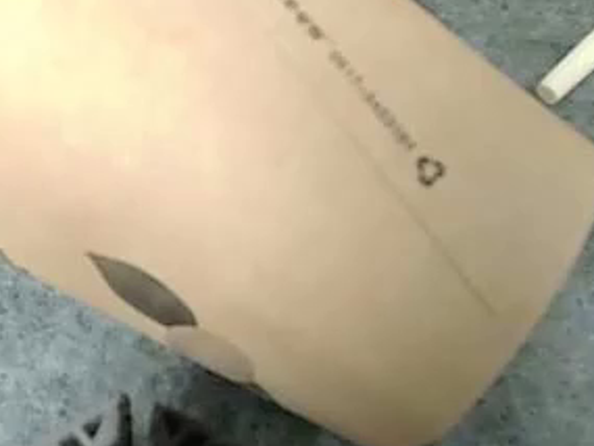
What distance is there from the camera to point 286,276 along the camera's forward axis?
0.346 ft

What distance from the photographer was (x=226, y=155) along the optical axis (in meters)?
0.102

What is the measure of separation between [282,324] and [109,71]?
34 mm

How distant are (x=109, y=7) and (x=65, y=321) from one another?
5.6cm

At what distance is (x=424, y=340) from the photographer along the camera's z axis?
0.353ft

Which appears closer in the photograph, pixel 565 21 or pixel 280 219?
pixel 280 219

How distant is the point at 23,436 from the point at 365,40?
76mm

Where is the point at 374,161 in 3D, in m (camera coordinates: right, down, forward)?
(0.008, -0.007, 0.105)

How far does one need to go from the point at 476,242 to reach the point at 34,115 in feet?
0.165

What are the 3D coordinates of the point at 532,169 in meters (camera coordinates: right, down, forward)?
(0.027, -0.006, 0.112)

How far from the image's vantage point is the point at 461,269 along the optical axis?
0.106 metres

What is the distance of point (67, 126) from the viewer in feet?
0.333

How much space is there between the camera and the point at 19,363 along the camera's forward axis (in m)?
0.137

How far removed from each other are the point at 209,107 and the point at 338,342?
0.030 metres

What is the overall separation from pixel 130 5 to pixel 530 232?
0.050m

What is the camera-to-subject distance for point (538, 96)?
0.503 feet

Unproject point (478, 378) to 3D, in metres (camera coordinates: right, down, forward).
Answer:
(0.020, 0.018, 0.109)

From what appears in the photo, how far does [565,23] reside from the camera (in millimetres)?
156

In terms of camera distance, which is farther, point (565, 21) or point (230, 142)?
point (565, 21)

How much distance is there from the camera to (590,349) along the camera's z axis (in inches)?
5.81
